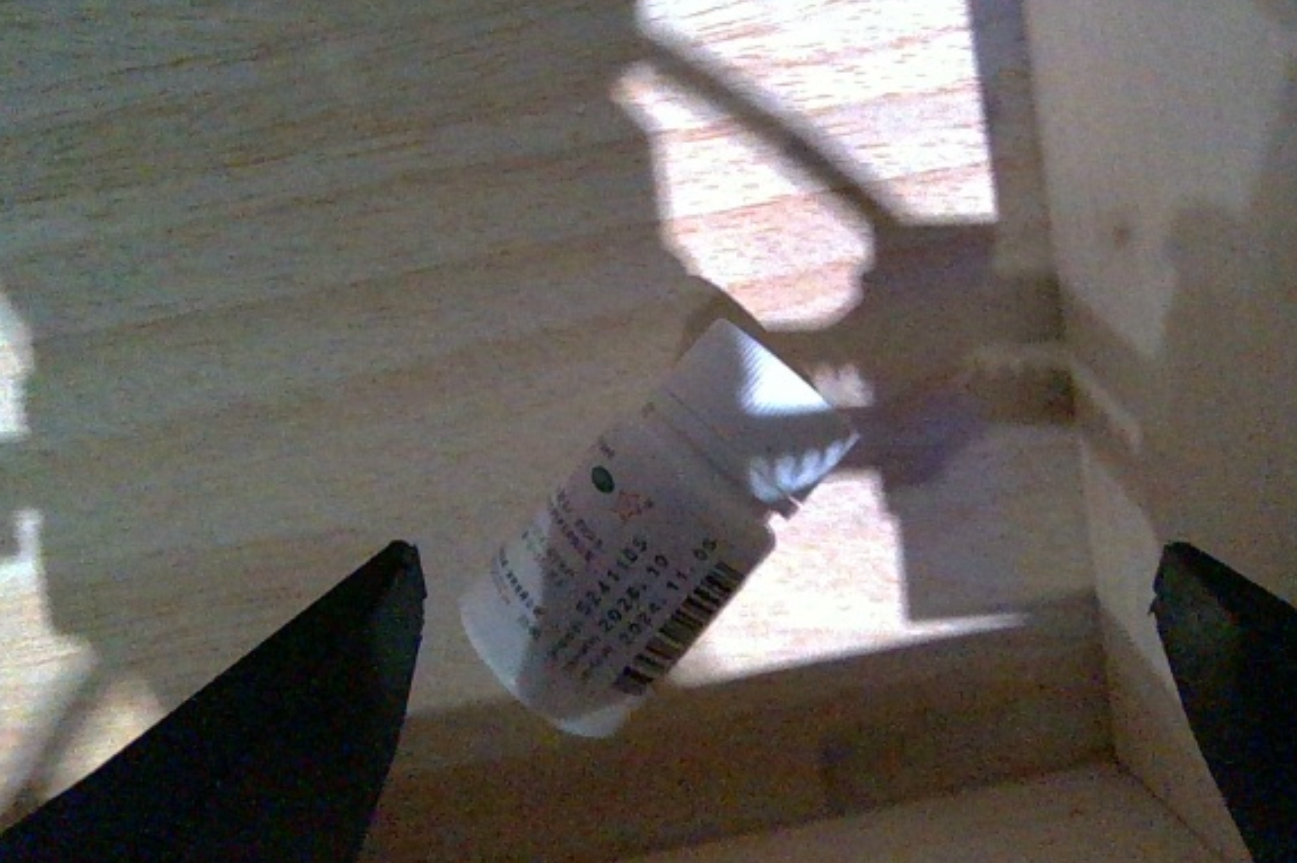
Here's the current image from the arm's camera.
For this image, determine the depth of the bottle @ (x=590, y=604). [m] Maybe 0.106 m.
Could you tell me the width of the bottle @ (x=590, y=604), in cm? Probably around 2.4 cm.
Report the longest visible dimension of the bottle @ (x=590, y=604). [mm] Best guess, 51 mm.
